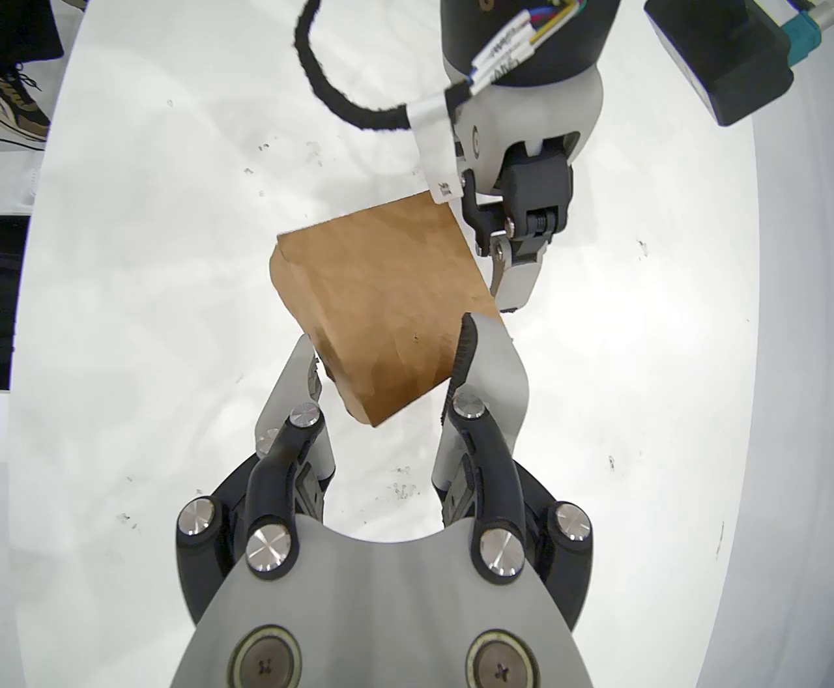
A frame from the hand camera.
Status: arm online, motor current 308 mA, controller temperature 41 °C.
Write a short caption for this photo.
Two robot grippers at a brown paper package

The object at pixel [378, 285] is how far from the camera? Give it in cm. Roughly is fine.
Approx. 12 cm.

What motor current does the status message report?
The status message reports a motor current of 308 mA.

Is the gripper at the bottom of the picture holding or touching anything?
Its fingers are on either side of a brown paper package and seem to be touching or about to grip it.

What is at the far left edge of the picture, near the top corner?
A person's shoe

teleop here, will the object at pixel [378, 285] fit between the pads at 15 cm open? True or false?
True.

